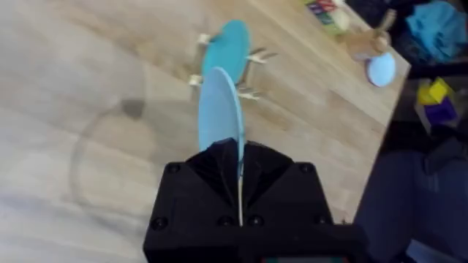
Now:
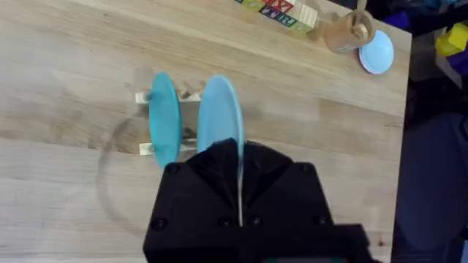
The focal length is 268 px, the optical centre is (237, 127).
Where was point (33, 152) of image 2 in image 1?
[111, 51]
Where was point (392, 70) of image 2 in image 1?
[387, 88]
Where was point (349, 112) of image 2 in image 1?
[349, 109]
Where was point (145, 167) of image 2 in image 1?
[191, 97]
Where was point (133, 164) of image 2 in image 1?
[180, 90]
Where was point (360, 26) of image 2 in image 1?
[381, 39]
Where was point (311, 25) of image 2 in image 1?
[344, 29]
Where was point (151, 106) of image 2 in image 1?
[210, 47]
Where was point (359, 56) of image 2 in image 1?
[367, 67]
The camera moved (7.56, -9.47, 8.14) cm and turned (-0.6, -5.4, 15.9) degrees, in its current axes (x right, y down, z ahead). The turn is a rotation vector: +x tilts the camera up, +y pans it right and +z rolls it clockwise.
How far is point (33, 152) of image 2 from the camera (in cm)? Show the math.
In image 1: (111, 51)
Lens distortion: small
Without the rotation = (111, 51) rotated by (0.6, 5.4, -15.9) degrees = (125, 84)
Shift in x = 125 − 33 = 92 px
Pixels from centre = 125 − 237 = -112 px
Depth = (focal length × move right − pixels from centre × move ahead) / shift = (268 × 7.56 − (-112) × 8.14) / 92 = (2026.08 − (-911.68)) / 92 = 2937.76 / 92 = 31.9 cm
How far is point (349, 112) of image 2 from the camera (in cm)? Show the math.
In image 1: (349, 109)
Lens distortion: small
Without the rotation = (349, 109) rotated by (0.6, 5.4, -15.9) degrees = (370, 70)
Shift in y = 70 − 112 = -42 px
Pixels from centre = 70 − 127 = -57 px
Depth = (focal length × move down − pixels from centre × move ahead) / shift = (268 × (-9.47) − (-57) × 8.14) / (-42) = (-2537.96 − (-463.98)) / (-42) = -2073.98 / (-42) = 49.4 cm
